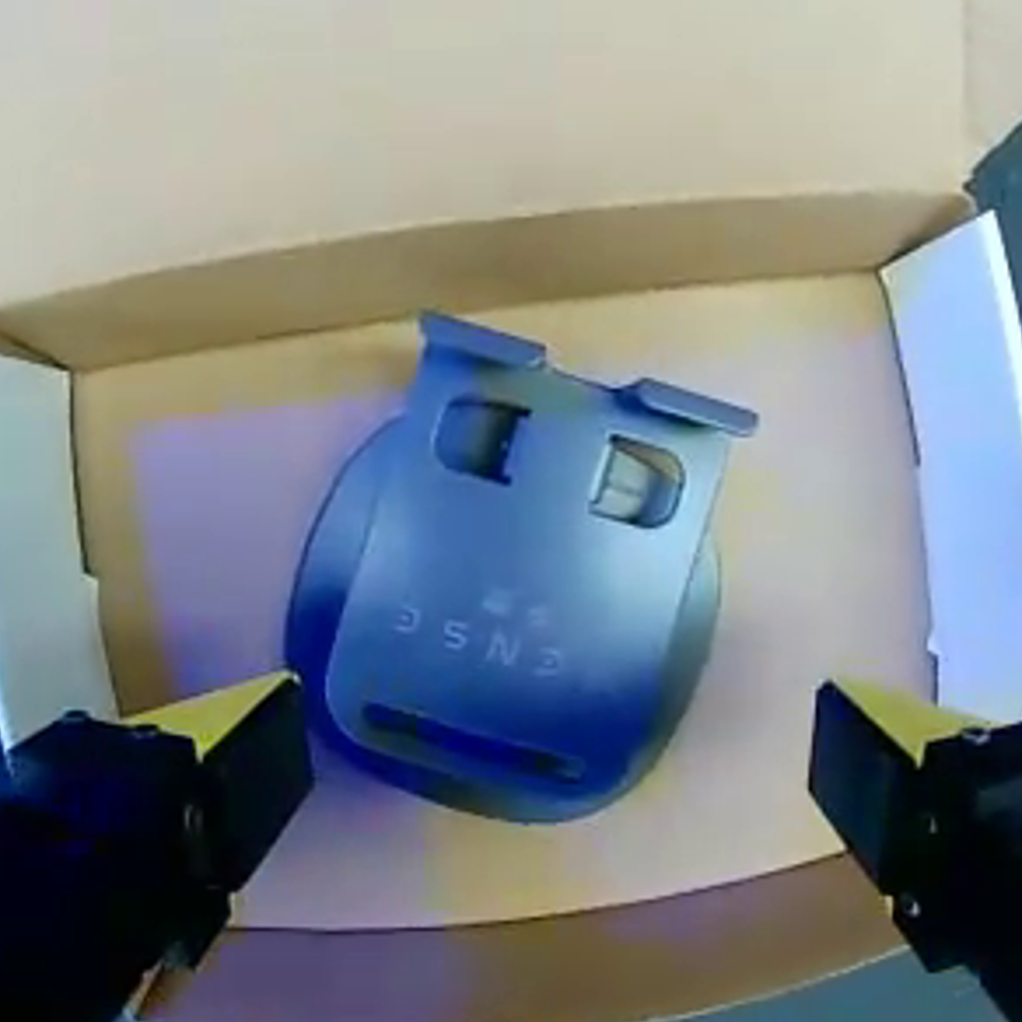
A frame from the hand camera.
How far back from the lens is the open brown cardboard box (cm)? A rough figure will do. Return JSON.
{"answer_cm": 13}

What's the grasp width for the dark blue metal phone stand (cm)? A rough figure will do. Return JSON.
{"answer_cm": 8}

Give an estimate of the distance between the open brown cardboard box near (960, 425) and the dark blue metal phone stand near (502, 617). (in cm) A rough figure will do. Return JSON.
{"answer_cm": 10}

